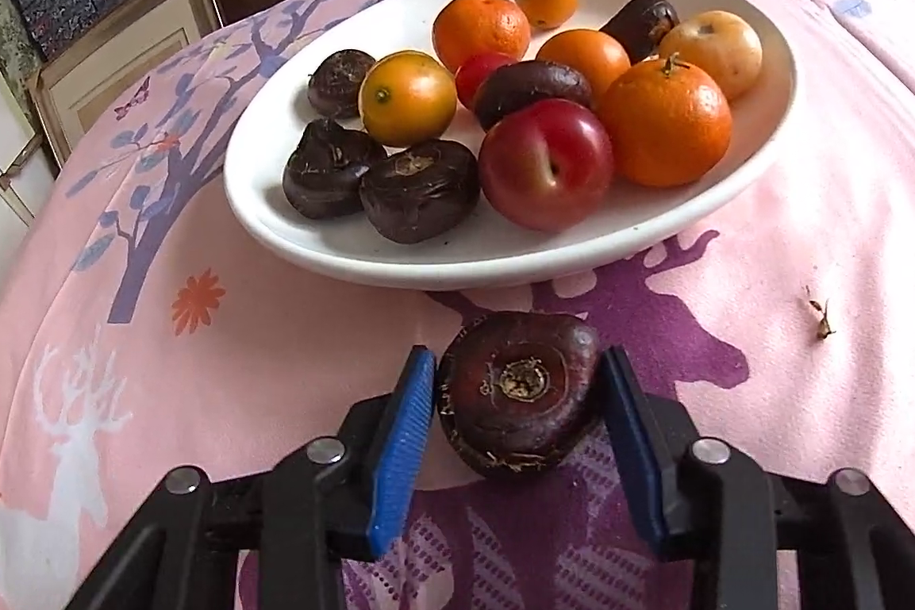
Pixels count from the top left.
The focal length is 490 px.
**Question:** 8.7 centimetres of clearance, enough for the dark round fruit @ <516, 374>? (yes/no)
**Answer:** Yes.

